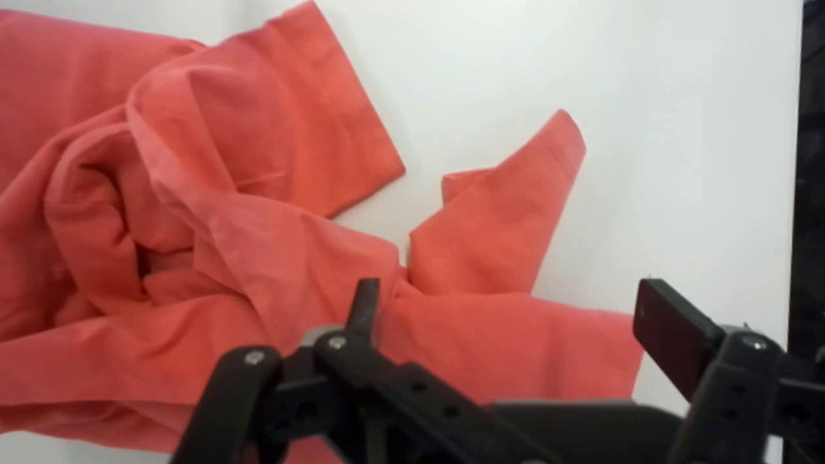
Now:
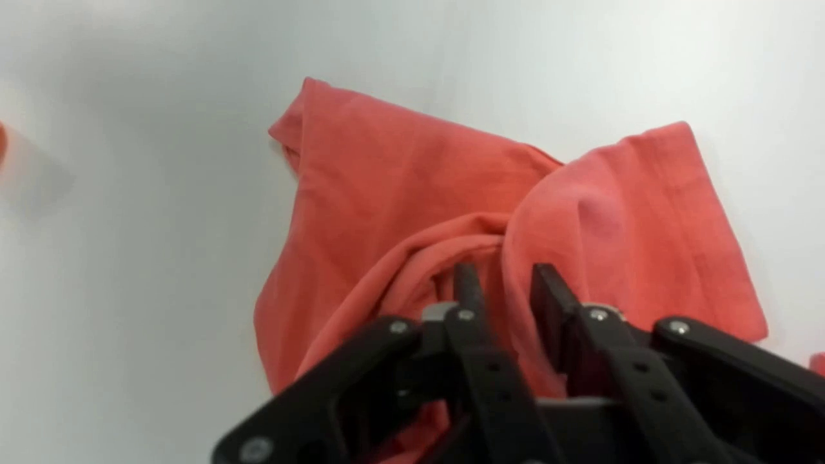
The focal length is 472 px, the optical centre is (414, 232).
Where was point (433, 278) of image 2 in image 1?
[87, 167]
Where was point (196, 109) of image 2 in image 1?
out of view
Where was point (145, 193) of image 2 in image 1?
out of view
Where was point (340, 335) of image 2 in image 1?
[4, 229]
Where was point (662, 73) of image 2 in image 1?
out of view
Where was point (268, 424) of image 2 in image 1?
on the gripper
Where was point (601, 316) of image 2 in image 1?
on the gripper
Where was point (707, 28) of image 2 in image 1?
out of view
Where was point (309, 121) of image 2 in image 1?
out of view
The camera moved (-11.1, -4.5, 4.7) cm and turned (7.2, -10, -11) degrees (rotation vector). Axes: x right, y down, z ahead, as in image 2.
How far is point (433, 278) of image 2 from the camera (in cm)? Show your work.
Match in image 1: (87, 167)
Lens distortion: small
Corrected for the turn = (87, 167) rotated by (-7.2, 10, 11) degrees = (211, 183)
Parallax in x = 211 - 433 = -222 px
Pixels from centre = 211 - 414 = -203 px
Depth = (focal length * move right - pixels from centre * move ahead) / parallax = (472 * (-11.1) - (-203) * 4.7) / (-222) = (-5239.2 - (-954.1)) / (-222) = -4285.1 / (-222) = 19.3 cm
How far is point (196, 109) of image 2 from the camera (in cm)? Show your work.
Match in image 1: out of view, so can't triangulate
Depth: about 29.6 cm
